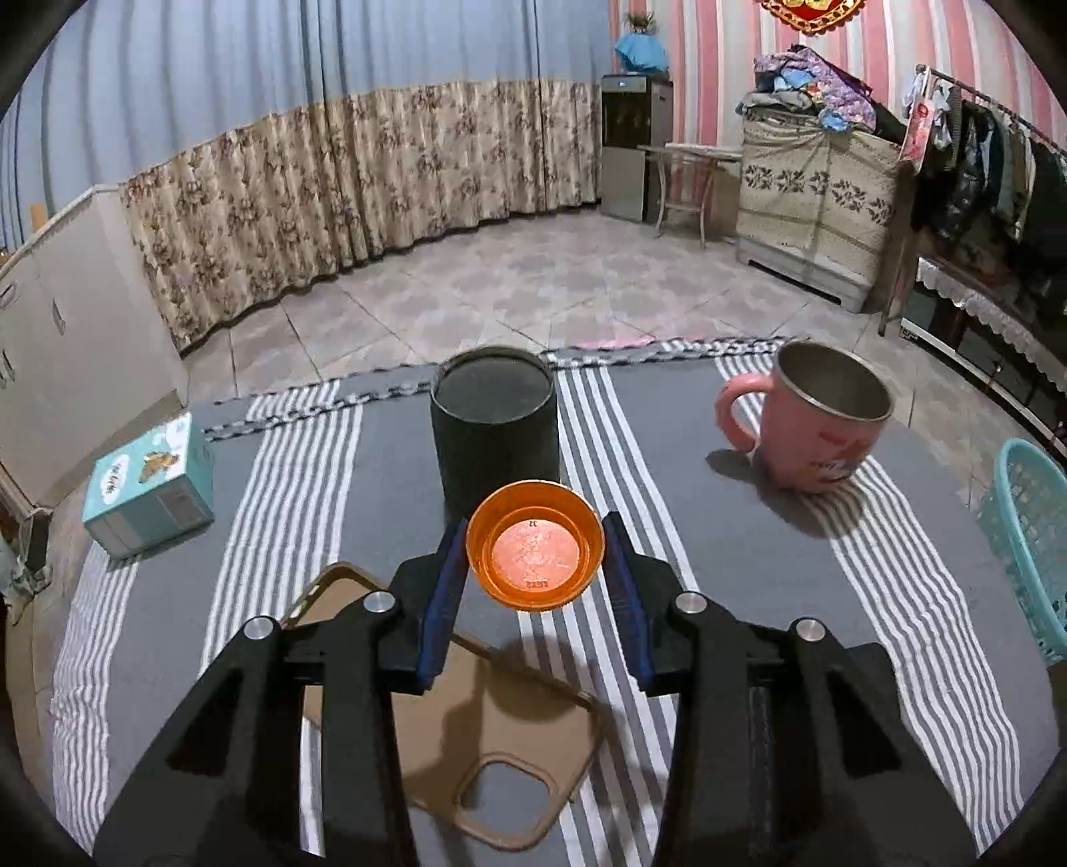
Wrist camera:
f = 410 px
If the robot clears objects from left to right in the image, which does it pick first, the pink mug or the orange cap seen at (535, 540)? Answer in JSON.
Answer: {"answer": "the orange cap"}
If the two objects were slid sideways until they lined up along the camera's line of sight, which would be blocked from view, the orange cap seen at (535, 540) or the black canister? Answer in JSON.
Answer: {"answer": "the black canister"}
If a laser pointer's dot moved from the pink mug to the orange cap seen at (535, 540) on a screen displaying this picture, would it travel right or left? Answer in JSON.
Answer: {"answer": "left"}
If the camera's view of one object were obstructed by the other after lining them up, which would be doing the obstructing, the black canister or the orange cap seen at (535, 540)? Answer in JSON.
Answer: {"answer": "the orange cap"}
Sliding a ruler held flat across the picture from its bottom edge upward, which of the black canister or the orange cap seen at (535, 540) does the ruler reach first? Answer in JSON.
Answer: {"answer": "the orange cap"}
